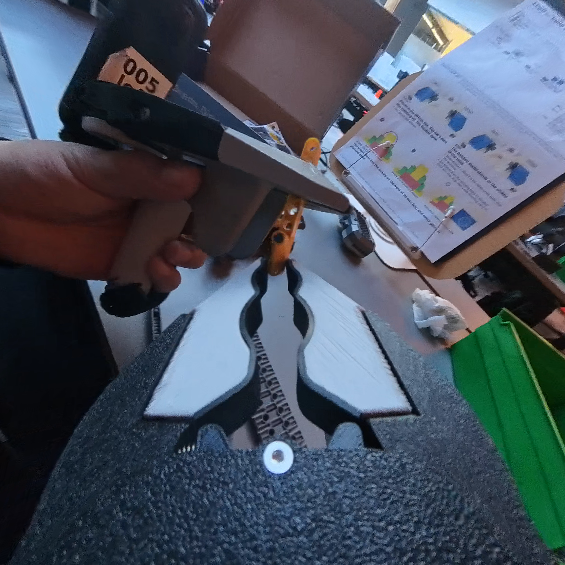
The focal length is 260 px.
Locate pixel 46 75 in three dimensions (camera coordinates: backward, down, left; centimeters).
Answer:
(-35.3, -27.3, 31.2)

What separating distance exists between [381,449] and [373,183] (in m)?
0.513

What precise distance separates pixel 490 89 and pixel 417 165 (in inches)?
6.32

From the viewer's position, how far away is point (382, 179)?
49.2 cm

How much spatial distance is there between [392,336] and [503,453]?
32.4 centimetres

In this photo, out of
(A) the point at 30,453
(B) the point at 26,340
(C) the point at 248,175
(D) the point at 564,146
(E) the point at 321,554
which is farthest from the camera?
(D) the point at 564,146

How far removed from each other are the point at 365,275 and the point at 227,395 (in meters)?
0.428

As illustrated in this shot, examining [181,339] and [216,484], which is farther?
[181,339]

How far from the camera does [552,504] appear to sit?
222 millimetres

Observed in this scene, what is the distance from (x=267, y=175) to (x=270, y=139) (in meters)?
0.545

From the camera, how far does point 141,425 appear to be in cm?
6.0

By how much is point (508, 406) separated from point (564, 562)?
0.438 feet

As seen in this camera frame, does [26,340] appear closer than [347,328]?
No

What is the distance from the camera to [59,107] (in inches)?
6.38

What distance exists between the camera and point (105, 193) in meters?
0.138

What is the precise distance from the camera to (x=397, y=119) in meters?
0.492

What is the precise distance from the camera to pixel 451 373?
16.23 inches

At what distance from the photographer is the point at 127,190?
136mm

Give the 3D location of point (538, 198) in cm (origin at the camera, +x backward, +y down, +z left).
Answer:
(-40.8, -12.8, -39.1)

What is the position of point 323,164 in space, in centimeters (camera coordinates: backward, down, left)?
(-71.2, -31.3, -10.9)

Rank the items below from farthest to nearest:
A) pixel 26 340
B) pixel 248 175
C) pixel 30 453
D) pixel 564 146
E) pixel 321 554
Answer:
pixel 564 146 > pixel 26 340 > pixel 30 453 > pixel 248 175 > pixel 321 554

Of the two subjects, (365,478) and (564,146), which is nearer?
(365,478)

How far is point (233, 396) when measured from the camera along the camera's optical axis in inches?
2.60
